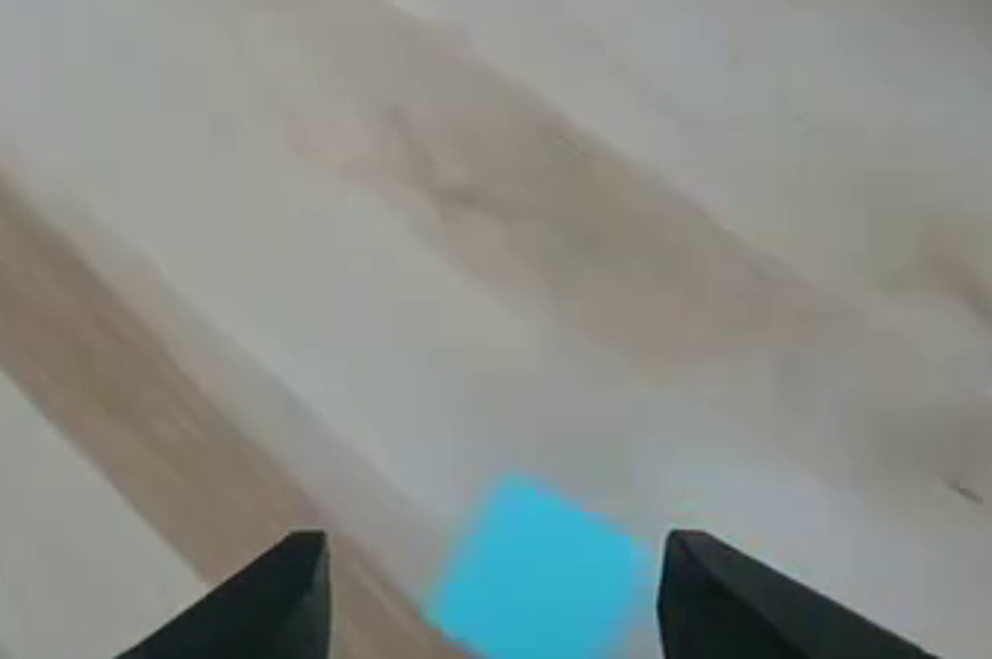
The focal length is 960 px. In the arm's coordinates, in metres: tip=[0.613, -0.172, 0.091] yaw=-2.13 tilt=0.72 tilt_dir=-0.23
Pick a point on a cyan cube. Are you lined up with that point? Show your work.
Cyan cube: pixel (543, 586)
Where the gripper would land if it went straight down: (560, 624)
Gap right in the picture ≈ -0.003 m
Gap up in the picture ≈ 0.006 m
Picture right, in the arm's axes = (cos(yaw), sin(yaw)) = (cos(-2.13), sin(-2.13)) = (-0.531, -0.848)
Picture up, in the arm's axes = (-sin(yaw), cos(yaw)) = (0.848, -0.531)
Move = gap right × picture right + gap up × picture up = -0.003 × (-0.531, -0.848) + 0.006 × (0.848, -0.531) = (0.007, -0.001) m
Goal = tip + move = (0.613, -0.172) + (0.007, -0.001) = (0.620, -0.173) m
Distance to move = √(0.007² + (-0.001)²) = 0.007 m
Lined up (within 0.02 m)? 0.007 < 0.02, so yes
